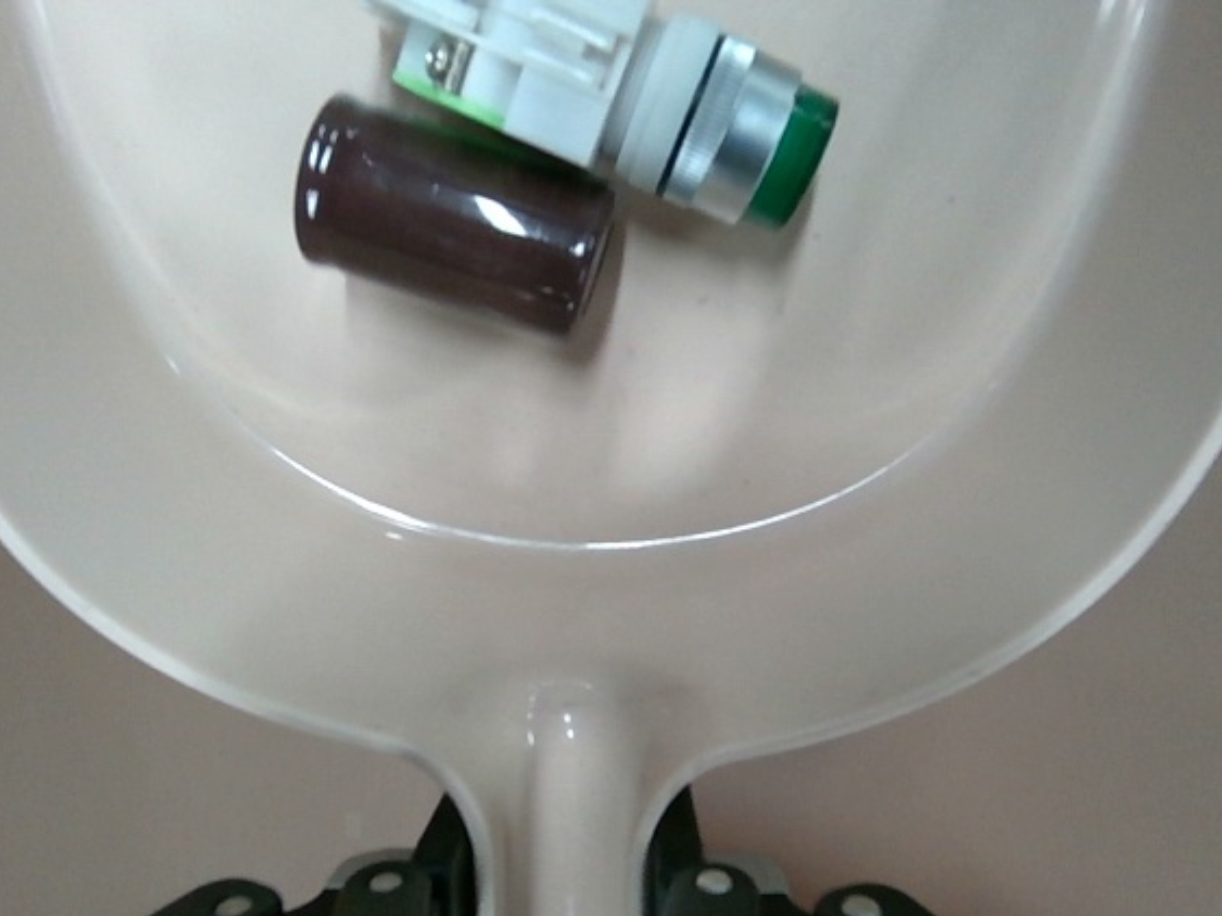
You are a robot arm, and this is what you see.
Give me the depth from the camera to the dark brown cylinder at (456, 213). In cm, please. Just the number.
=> 17.7
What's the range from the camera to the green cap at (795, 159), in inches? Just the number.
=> 6.4
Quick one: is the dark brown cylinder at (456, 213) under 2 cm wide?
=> No
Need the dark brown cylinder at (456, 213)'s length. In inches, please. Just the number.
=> 2.6
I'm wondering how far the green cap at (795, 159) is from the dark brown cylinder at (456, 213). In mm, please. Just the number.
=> 70
